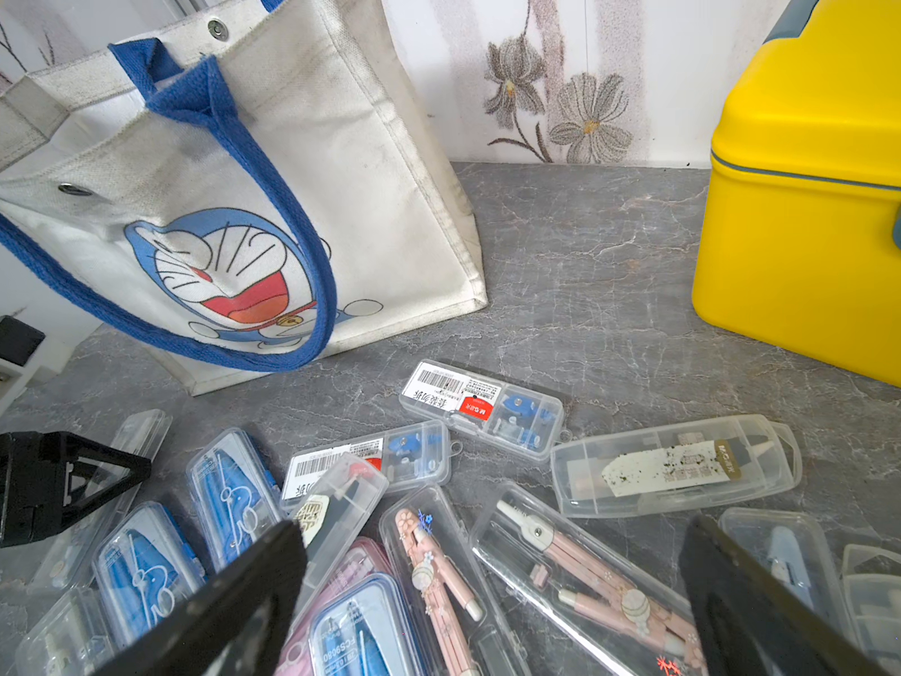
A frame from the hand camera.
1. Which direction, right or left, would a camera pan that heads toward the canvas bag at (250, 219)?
left
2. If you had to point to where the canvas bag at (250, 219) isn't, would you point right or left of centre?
right
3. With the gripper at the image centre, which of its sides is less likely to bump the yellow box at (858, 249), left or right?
left
